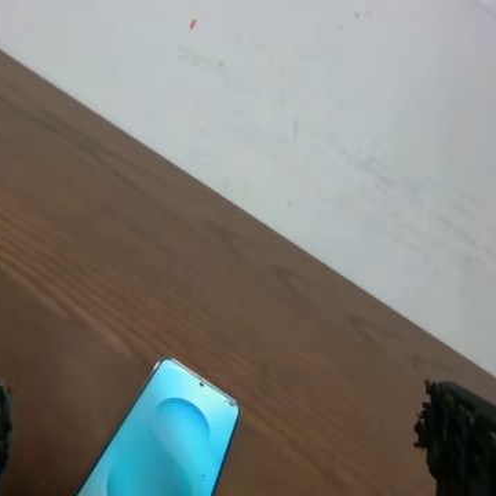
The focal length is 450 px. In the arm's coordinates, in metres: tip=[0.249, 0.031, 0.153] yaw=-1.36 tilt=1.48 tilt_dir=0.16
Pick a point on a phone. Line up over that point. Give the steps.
Phone: pixel (163, 456)
Going straight down, the gripper lands: below the image
Offset right in the image ≈ 0.060 m
Offset up in the image ≈ 0.098 m
Image right, in the arm's axes = (cos(yaw), sin(yaw)) = (cos(-1.36), sin(-1.36)) = (0.209, -0.978)
Image up, in the arm's axes = (-sin(yaw), cos(yaw)) = (0.978, 0.209)
Move = offset right · image right + offset up · image up = 0.060 · (0.209, -0.978) + 0.098 · (0.978, 0.209) = (0.108, -0.038) m
Target = tip + move = (0.249, 0.031) + (0.108, -0.038) = (0.357, -0.007) m
Distance to move = √(0.108² + (-0.038)²) = 0.114 m
Lined up already (within 0.02 m)? 0.114 ≥ 0.02, so no
